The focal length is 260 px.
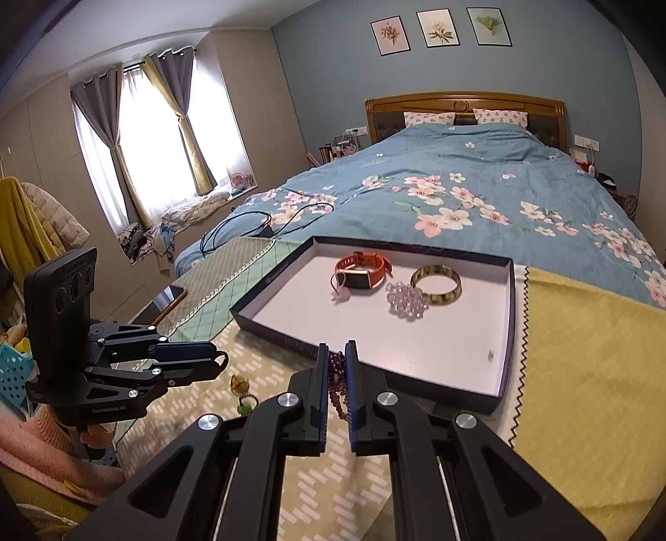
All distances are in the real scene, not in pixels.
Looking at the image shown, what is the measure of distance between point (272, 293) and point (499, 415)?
0.309m

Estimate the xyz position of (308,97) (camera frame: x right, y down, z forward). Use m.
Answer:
(-0.288, -2.137, 2.267)

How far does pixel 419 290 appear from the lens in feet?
0.879

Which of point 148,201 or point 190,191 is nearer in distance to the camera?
point 148,201

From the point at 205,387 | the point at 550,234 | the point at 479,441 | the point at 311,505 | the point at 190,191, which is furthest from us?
the point at 190,191

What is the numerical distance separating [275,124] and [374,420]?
299.5 centimetres

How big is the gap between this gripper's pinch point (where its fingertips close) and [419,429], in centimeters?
7.0

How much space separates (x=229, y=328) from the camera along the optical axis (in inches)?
12.58

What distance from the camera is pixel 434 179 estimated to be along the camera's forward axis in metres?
0.752

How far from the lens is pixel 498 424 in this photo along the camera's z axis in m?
0.149

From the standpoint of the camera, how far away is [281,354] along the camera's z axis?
0.268 meters

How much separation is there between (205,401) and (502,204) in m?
0.861

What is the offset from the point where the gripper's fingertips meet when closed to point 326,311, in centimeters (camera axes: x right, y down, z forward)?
(-1.1, -0.9, 17.6)

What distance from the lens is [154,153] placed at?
1764 millimetres

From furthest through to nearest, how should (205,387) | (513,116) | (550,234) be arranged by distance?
(513,116), (550,234), (205,387)

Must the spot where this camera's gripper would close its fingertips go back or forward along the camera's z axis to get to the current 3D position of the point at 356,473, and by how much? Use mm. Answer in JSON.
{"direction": "forward", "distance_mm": 23}

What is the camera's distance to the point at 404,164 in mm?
931

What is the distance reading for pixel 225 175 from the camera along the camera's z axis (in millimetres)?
2453

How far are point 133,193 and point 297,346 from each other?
2439 millimetres

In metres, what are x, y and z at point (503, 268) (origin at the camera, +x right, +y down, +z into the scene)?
(0.206, -0.024, 0.261)

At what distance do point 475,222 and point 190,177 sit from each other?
8.689ft

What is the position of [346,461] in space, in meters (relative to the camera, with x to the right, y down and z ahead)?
(0.009, 0.132, 0.162)

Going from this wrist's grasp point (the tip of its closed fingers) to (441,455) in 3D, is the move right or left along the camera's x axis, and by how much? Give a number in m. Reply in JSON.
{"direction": "right", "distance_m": 0.033}

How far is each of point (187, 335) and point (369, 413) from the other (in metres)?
0.335

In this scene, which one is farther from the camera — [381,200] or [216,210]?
[216,210]

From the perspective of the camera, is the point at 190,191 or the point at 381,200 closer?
the point at 381,200

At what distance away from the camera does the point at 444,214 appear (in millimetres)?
560
